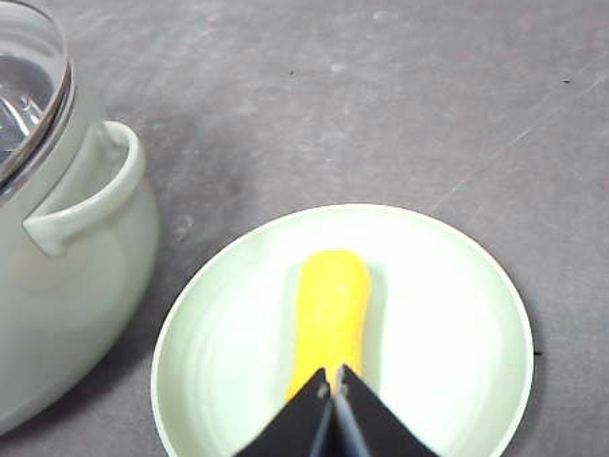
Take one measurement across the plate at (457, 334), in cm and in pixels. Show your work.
Real size ≈ 19.8 cm
Opposite edges: (157, 346), (533, 340)
Size in the image = sqrt((533 - 157)^2 + (346 - 340)^2) = 376 px
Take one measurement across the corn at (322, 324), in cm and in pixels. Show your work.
Real size ≈ 3.6 cm
Opposite edges: (294, 322), (362, 329)
Size in the image = sqrt((362 - 294)^2 + (329 - 322)^2) = 68 px
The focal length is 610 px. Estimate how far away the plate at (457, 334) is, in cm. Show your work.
Distance = focal length * real size / size in the image = 610 * 19.8 / 376 = 32.1 cm
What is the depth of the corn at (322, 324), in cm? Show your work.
Distance = focal length * real size / size in the image = 610 * 3.6 / 68 = 32.3 cm
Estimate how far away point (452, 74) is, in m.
0.49
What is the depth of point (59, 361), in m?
0.31
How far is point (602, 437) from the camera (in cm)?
29.5
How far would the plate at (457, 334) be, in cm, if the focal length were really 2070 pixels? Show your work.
Distance = focal length * real size / size in the image = 2070 * 19.8 / 376 = 109.0 cm
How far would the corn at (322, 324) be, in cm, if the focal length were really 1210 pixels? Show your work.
Distance = focal length * real size / size in the image = 1210 * 3.6 / 68 = 64.1 cm
